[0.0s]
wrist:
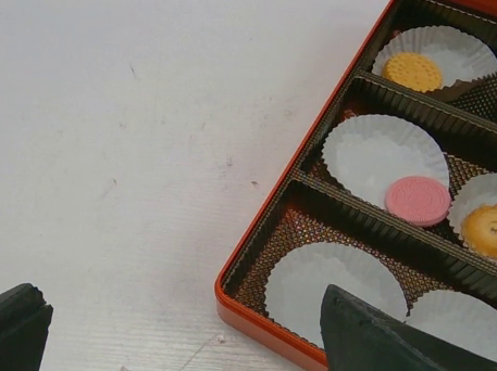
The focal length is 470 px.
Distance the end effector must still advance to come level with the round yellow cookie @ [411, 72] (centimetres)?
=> 27.5cm
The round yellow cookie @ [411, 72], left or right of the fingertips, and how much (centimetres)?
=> 18.1cm to the right
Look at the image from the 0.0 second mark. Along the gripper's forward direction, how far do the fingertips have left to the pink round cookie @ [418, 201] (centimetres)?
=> 16.1cm
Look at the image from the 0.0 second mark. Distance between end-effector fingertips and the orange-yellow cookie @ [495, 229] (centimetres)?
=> 29.3cm
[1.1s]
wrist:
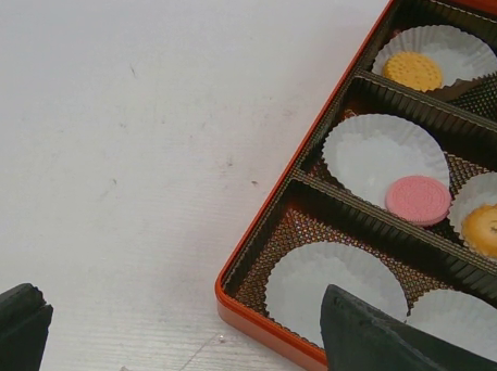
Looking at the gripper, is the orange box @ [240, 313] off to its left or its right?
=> right
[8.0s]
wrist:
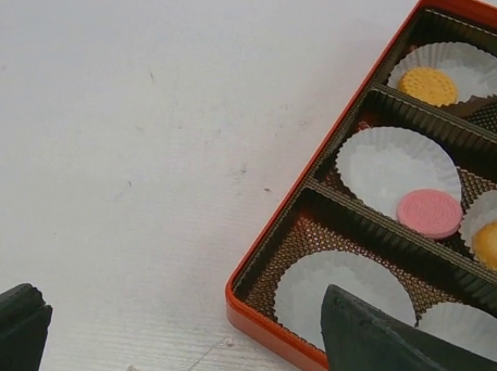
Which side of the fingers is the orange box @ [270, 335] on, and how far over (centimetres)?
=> 5.2cm to the right
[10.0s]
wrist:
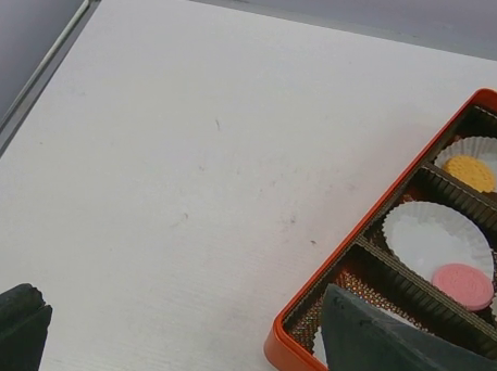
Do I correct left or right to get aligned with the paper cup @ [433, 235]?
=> right
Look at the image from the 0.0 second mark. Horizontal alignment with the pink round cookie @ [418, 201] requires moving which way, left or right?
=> right
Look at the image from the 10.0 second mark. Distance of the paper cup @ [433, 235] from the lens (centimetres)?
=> 40.7cm
